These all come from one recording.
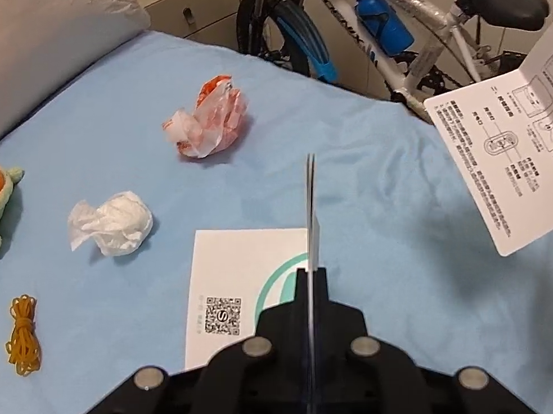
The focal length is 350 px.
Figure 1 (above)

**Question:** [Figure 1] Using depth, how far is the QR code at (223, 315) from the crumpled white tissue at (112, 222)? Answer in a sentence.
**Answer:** I get 15.9 centimetres.

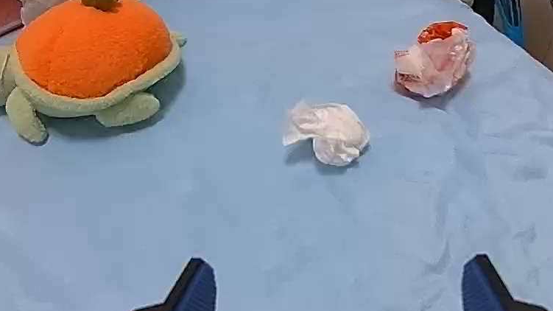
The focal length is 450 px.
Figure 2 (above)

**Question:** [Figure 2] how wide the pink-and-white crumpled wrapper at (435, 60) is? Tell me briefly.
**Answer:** roughly 5.9 centimetres

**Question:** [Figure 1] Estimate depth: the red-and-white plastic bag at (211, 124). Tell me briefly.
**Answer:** Approximately 30.8 centimetres.

